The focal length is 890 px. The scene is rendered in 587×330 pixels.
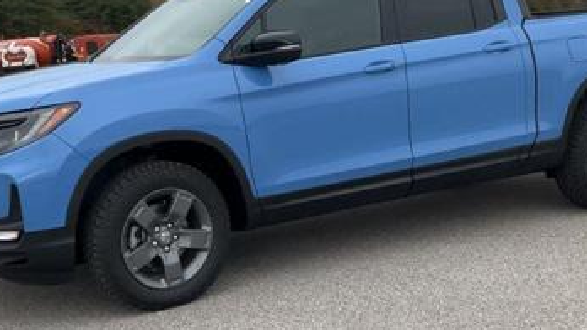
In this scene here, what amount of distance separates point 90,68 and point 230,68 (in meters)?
0.89

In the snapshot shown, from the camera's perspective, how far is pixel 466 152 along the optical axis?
5535 mm

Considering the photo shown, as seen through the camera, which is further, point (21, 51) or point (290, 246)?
point (21, 51)

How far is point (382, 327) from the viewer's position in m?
4.30

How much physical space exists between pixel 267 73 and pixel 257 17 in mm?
351

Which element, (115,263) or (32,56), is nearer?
(115,263)

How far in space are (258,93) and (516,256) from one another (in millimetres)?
1844

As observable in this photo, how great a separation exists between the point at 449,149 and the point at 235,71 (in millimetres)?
1476

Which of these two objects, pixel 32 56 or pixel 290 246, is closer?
pixel 290 246

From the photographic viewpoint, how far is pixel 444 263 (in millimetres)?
5286

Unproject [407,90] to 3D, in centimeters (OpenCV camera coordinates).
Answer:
(67, -45, 527)

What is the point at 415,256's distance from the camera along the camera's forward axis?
5.46 m

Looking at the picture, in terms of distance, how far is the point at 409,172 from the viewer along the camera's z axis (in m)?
5.33

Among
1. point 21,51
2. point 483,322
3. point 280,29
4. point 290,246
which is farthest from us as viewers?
point 21,51

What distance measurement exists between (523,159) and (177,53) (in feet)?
7.70

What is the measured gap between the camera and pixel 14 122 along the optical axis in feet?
14.3

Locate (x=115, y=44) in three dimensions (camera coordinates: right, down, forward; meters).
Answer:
(-1.19, -0.81, 5.96)

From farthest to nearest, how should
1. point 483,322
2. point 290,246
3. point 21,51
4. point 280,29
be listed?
point 21,51 > point 290,246 > point 280,29 > point 483,322

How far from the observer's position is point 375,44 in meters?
5.27

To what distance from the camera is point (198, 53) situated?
15.9 feet

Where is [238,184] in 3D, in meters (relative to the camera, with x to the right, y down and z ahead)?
(-0.30, 0.11, 4.89)

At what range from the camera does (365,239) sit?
5949 millimetres

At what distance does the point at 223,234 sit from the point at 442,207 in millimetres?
2393
